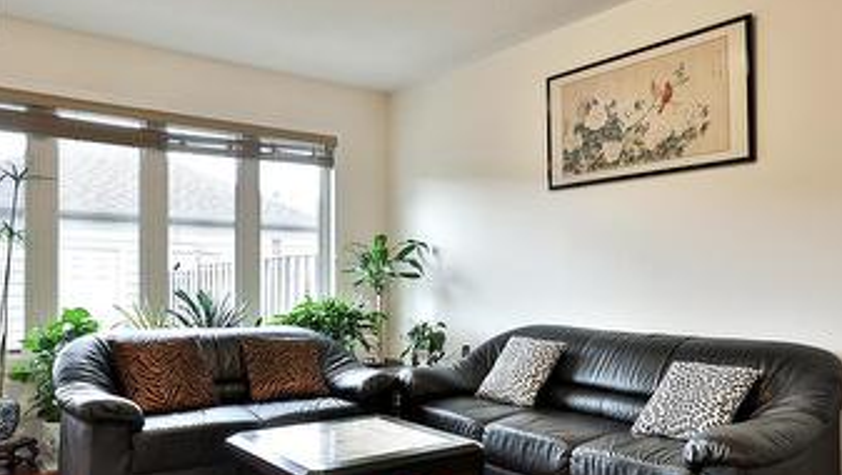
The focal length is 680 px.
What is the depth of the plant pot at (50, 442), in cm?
397.3
